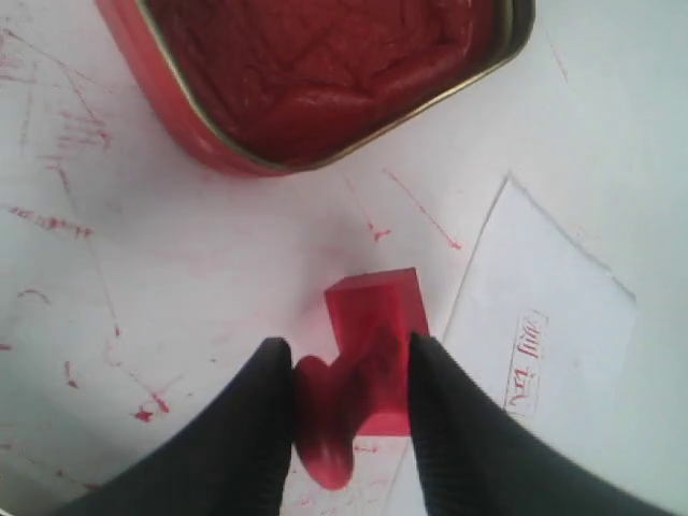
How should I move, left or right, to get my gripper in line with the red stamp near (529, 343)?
It's right for the red stamp near (529, 343).
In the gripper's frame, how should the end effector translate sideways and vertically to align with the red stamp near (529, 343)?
Move the gripper 70 millimeters right and 39 millimeters down.
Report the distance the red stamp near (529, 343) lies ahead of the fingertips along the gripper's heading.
The red stamp near (529, 343) is 76 millimeters ahead.
